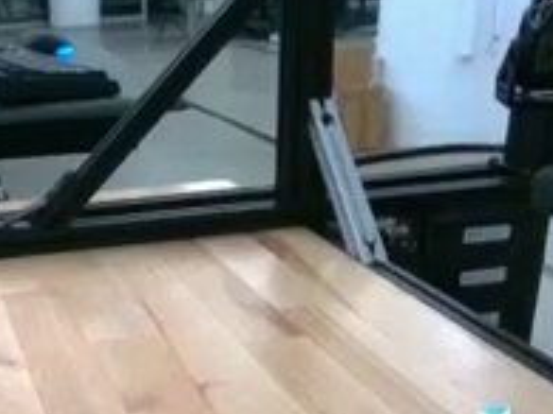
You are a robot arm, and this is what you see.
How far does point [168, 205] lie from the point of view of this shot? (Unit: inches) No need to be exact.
about 32 in
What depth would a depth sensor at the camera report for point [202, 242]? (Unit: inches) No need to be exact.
about 31 in
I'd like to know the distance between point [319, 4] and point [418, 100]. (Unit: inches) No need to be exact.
about 133 in
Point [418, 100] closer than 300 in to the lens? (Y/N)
Y
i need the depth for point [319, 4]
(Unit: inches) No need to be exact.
about 32 in
